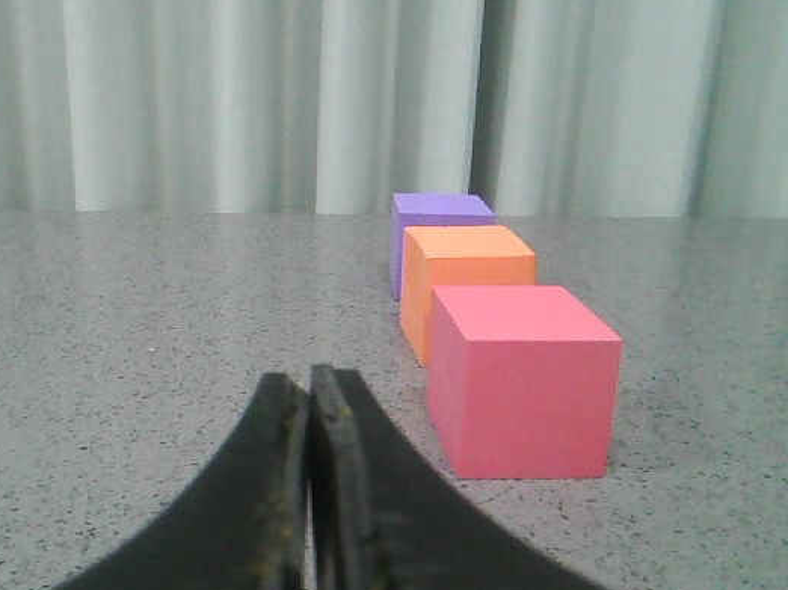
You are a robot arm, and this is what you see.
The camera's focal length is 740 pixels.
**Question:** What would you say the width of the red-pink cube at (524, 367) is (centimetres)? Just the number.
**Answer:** 8.1

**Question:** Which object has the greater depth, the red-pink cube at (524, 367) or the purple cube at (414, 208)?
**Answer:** purple cube

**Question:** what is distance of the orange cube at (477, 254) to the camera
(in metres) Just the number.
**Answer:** 0.381

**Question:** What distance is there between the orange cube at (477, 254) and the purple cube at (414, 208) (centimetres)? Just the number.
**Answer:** 10.5

